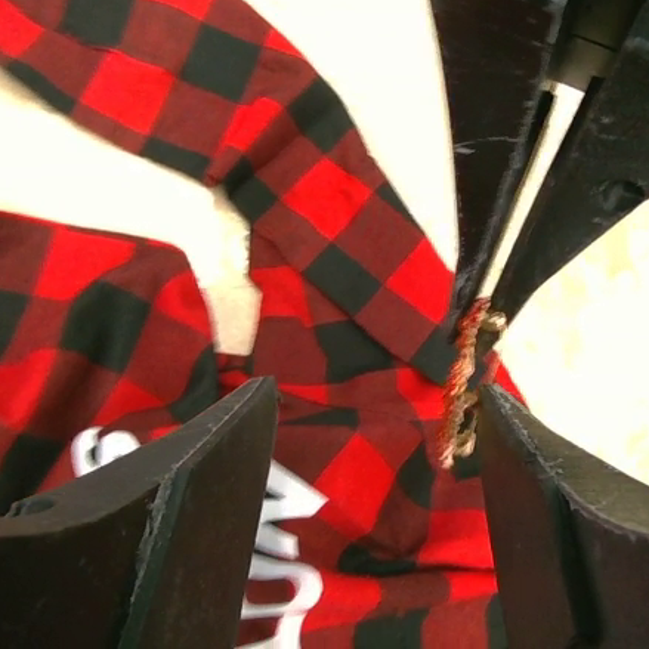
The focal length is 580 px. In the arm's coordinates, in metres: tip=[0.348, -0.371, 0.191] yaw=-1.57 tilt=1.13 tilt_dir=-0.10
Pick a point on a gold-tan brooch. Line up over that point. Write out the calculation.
Gold-tan brooch: pixel (461, 382)
Spot straight below the gripper: (327, 421)
Gap right in the image: about 0.020 m
Gap up in the image: about 0.002 m
Image right, in the arm's axes = (cos(yaw), sin(yaw)) = (cos(-1.57), sin(-1.57)) = (0.001, -1.000)
Image up, in the arm's axes = (-sin(yaw), cos(yaw)) = (1.000, 0.001)
Move = gap right * image right + gap up * image up = 0.020 * (0.001, -1.000) + 0.002 * (1.000, 0.001) = (0.002, -0.020) m
New position = tip + move = (0.348, -0.371) + (0.002, -0.020) = (0.350, -0.391) m
Length of the move = sqrt(0.002^2 + (-0.020)^2) = 0.02010 m
Lined up before the move (within 0.02 m)? 0.02010 >= 0.02, so no
